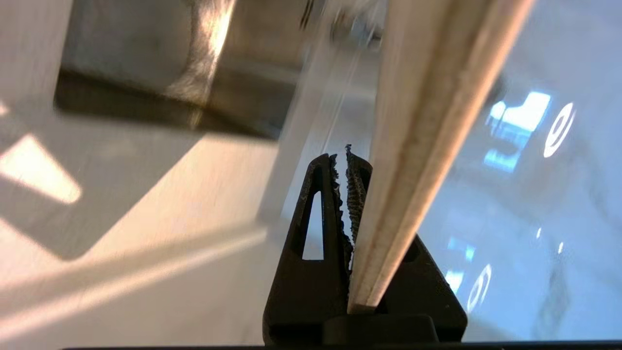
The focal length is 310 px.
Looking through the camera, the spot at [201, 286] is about 0.39 meters away.
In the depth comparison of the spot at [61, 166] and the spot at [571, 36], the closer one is the spot at [61, 166].
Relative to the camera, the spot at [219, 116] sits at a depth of 0.58 meters.
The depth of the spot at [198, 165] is 0.43 meters.
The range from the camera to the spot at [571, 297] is 0.54 meters.
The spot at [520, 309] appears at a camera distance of 0.57 meters.
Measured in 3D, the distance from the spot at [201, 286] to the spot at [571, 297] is 0.62 meters.
